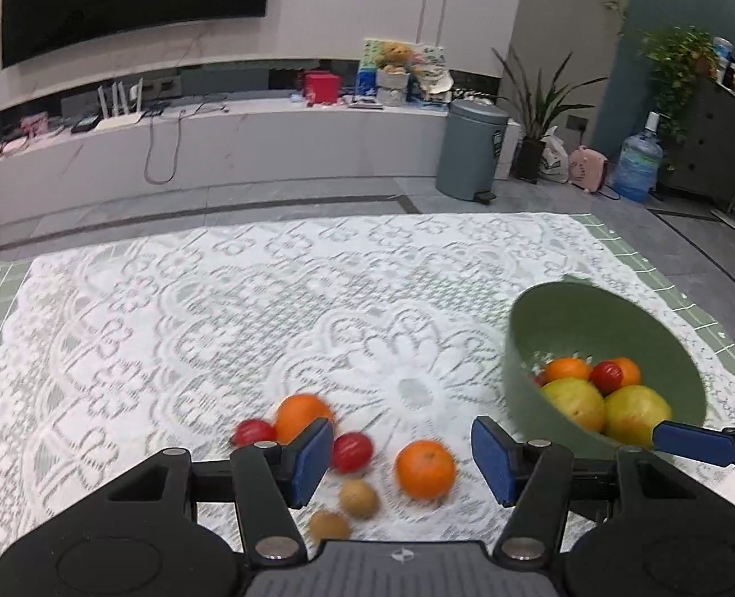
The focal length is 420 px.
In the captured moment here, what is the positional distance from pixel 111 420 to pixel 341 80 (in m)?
1.869

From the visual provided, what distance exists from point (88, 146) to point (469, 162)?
1.583 m

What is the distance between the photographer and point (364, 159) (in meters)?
1.759

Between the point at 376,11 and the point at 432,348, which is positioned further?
the point at 376,11

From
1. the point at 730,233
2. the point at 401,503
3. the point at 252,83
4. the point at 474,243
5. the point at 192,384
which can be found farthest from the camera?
the point at 730,233

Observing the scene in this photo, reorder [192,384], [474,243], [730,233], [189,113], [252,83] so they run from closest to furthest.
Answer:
[192,384]
[474,243]
[189,113]
[252,83]
[730,233]

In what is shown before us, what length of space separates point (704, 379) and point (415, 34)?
6.150 feet

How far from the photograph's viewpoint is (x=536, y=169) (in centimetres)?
202.8

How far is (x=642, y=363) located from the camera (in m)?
0.356

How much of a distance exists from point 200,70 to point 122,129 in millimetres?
460

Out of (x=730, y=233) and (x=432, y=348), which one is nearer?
(x=432, y=348)

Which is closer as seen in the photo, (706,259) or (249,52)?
(249,52)

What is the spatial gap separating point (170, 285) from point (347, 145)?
1404mm

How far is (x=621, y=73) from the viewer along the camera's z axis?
1.963m

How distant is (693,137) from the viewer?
6.715ft

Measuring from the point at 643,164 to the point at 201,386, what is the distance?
8.575 feet

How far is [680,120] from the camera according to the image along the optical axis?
1.984 m

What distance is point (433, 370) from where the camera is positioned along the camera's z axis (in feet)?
1.260

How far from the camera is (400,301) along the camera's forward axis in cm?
46.3

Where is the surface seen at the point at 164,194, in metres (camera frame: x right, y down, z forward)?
(-0.852, -0.442, 1.569)

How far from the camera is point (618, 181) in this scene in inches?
86.65

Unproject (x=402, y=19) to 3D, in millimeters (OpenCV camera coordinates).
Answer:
(133, -1293, 1622)

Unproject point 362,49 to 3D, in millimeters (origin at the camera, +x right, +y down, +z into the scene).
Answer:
(-43, -1144, 1682)
